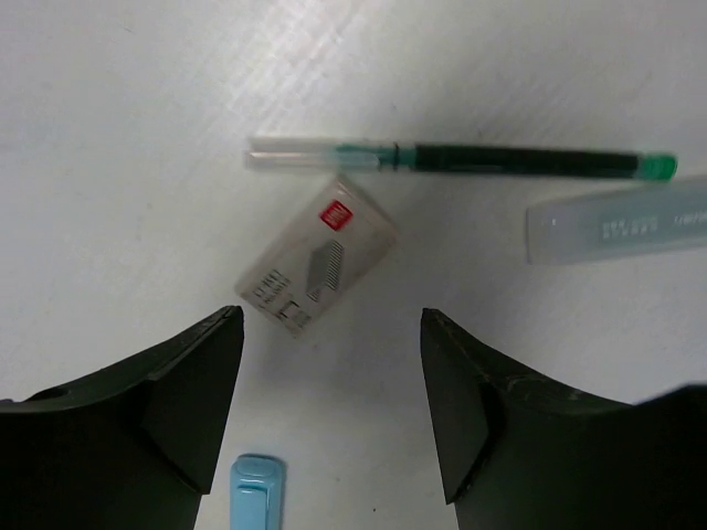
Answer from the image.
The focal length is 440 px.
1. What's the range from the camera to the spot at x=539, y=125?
14.5 centimetres
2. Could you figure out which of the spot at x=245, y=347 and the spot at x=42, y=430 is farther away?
the spot at x=245, y=347
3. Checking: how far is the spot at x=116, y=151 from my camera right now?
15.4 centimetres
